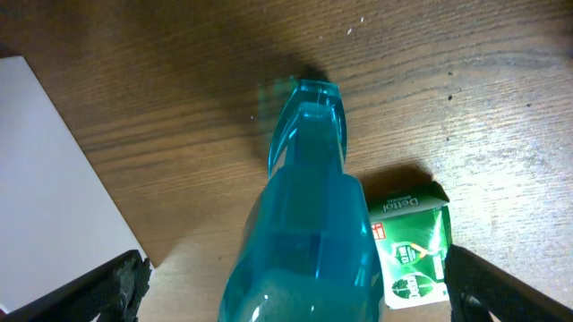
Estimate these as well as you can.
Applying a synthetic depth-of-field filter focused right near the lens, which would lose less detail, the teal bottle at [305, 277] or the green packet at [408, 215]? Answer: The teal bottle
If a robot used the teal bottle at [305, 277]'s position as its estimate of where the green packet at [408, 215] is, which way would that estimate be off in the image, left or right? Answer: Left
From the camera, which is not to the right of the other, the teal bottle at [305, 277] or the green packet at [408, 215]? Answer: The teal bottle
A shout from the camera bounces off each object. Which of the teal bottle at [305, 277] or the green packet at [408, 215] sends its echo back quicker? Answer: The teal bottle
